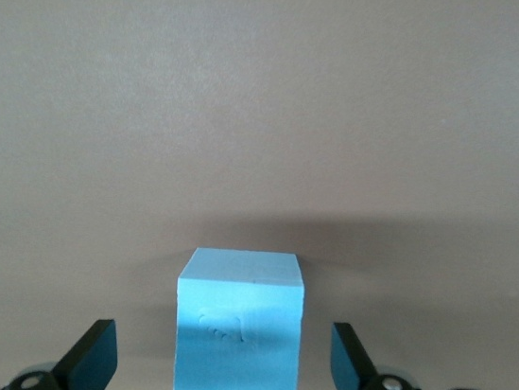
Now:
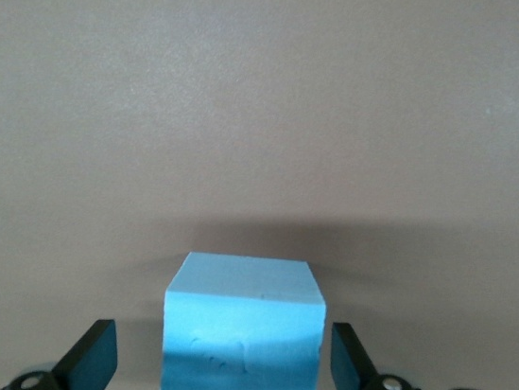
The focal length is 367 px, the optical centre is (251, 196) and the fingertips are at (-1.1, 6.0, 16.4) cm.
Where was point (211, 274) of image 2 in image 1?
[213, 265]
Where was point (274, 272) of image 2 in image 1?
[266, 262]
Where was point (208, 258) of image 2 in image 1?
[212, 252]
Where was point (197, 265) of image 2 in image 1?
[203, 258]
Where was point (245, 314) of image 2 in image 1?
[241, 295]
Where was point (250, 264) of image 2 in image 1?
[246, 256]
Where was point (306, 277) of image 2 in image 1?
[292, 266]
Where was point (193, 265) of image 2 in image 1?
[199, 258]
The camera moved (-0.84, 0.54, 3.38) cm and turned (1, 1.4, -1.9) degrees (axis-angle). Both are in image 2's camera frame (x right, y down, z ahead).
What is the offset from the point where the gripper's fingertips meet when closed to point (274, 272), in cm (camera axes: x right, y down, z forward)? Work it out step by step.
Same point in image 1: (266, 262)
Lens distortion: small
With the camera's turn undone = (266, 262) rotated by (-1, -1.4, 1.9) degrees = (255, 269)
Shift in x = 255 - 274 = -19 px
Pixels from centre = 255 - 251 = 4 px
Depth = (focal length * move right - pixels from centre * move ahead) / shift = (367 * (-0.84) - 4 * 3.38) / (-19) = (-308.28 - 13.52) / (-19) = -321.8 / (-19) = 16.9 cm
Right of the camera = (x - centre x) * depth / focal length = (274 - 251) * 16.9 / 367 = 1.1 cm
Down from the camera = (y - centre y) * depth / focal length = (272 - 196) * 16.9 / 367 = 3.5 cm
Offset = (right, down, depth) - fingertips = (1.1, 3.5, 16.9) - (-1.1, 6.0, 16.4) = (2.2, -2.5, 0.5) cm
Between the fingers? no
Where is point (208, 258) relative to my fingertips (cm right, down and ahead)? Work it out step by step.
Same point in image 1: (212, 252)
Lens distortion: small
With the camera's turn undone = (212, 252) rotated by (-1, -1.4, 1.9) degrees = (201, 257)
Shift in x = 201 - 208 = -7 px, too small to triangulate
Depth ≈ 17.7 cm
Right of the camera = (x - centre x) * depth / focal length = (208 - 251) * 17.7 / 367 = -2.1 cm
Down from the camera = (y - centre y) * depth / focal length = (258 - 196) * 17.7 / 367 = 3.0 cm
Offset = (right, down, depth) - fingertips = (-2.1, 3.0, 17.7) - (-1.1, 6.0, 16.4) = (-1.0, -3.0, 1.3) cm
Between the fingers? no
